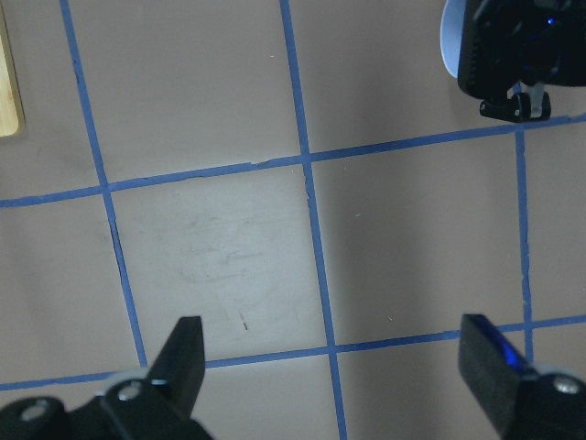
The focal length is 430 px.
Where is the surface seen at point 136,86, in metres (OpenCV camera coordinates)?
(-0.186, -0.150, 0.486)

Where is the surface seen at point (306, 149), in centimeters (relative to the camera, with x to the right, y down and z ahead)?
(0.7, -7.9, 49.3)

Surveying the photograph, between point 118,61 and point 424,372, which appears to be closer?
point 118,61

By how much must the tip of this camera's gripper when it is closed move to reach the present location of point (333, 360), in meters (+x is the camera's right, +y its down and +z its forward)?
(0.030, 0.141, 0.381)

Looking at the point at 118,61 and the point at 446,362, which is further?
the point at 446,362

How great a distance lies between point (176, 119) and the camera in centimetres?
49.1

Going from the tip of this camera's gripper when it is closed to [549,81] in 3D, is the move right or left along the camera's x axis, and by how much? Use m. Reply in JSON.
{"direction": "right", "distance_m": 0.150}

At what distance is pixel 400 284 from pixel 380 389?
14.1 centimetres

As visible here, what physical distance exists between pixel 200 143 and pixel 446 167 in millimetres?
284

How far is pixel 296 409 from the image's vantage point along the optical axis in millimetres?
554

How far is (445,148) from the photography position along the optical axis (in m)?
0.487

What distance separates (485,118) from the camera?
47.9cm

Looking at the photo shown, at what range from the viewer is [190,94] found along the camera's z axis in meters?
0.486

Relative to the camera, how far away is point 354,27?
1.530 feet

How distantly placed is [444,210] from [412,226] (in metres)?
0.041

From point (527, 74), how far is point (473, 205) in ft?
0.781

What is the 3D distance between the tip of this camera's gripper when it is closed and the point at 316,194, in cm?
34.9

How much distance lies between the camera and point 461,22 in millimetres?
409

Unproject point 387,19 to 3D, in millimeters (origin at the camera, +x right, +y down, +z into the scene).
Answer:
(95, -216, 464)

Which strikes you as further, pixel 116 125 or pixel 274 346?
pixel 274 346

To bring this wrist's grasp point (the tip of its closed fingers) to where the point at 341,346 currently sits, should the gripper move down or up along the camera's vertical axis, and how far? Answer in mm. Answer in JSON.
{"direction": "down", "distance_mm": 121}

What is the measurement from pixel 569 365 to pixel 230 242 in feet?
1.469

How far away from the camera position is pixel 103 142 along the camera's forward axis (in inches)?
19.63

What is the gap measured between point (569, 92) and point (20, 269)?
679 millimetres

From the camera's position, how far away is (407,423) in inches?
21.77
